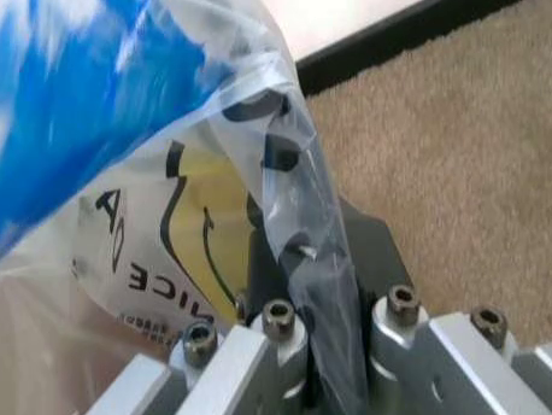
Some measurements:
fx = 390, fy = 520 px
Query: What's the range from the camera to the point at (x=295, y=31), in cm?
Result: Roughly 46.8 cm.
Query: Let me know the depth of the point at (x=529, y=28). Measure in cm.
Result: Roughly 50.4 cm.
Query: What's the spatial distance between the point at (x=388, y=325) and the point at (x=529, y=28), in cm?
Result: The distance is about 54.5 cm.
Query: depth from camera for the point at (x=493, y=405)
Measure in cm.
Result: I'd say 6.4 cm.
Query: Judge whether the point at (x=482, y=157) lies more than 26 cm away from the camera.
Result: yes
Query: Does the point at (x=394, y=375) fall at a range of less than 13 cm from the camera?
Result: yes
